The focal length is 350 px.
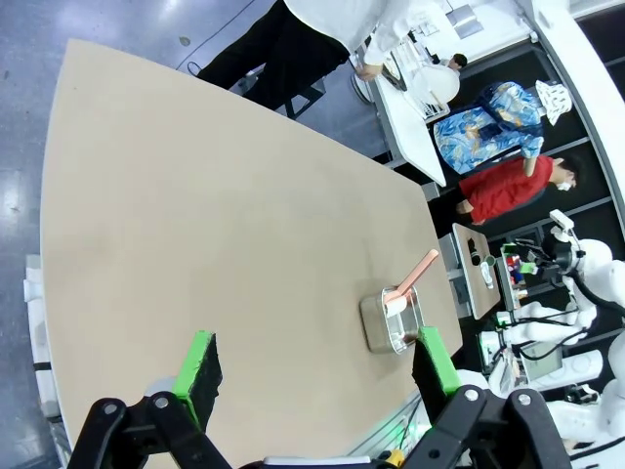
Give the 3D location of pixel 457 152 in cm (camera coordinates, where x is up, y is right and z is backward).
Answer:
(50.2, 84.3, -189.2)

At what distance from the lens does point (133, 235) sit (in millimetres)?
340

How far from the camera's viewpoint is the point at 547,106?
1513mm

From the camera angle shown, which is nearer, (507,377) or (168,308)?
(168,308)

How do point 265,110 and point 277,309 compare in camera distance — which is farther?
point 265,110

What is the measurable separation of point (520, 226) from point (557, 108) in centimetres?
300.0

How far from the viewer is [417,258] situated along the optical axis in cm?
98.9

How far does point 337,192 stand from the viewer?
28.30 inches

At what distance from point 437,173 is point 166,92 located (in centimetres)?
141.5

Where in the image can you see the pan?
(393,320)

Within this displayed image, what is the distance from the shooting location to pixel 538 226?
12.907 feet

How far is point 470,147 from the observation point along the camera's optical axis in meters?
1.84

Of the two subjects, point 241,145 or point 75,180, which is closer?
point 75,180

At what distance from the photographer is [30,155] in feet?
2.91

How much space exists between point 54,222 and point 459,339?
3.885 ft

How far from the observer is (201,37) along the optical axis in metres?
1.75

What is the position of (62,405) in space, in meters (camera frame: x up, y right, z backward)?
(-0.143, -0.216, -0.228)

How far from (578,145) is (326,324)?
426.0 centimetres

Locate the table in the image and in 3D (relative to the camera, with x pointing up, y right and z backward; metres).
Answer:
(196,195), at (0.055, -0.144, -0.426)
